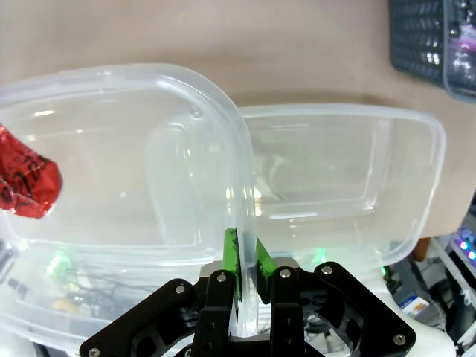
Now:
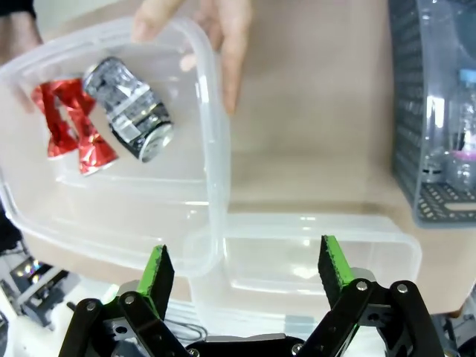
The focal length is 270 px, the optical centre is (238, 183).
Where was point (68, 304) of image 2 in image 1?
[10, 283]
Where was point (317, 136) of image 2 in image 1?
[309, 12]
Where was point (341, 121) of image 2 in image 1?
out of view
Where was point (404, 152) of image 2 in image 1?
[412, 27]
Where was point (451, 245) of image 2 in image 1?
[450, 152]
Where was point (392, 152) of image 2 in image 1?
[390, 38]
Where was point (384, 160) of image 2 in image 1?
[383, 45]
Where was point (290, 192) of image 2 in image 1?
[279, 78]
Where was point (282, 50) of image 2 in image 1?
out of view
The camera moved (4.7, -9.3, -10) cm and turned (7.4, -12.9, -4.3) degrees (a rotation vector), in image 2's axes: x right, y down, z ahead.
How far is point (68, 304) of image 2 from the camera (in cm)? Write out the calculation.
In image 1: (10, 283)
Lens distortion: too large to triangulate
Estimated depth: about 61.6 cm
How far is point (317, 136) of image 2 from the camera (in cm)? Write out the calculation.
In image 1: (309, 12)
Lens distortion: too large to triangulate
Estimated depth: about 36.2 cm
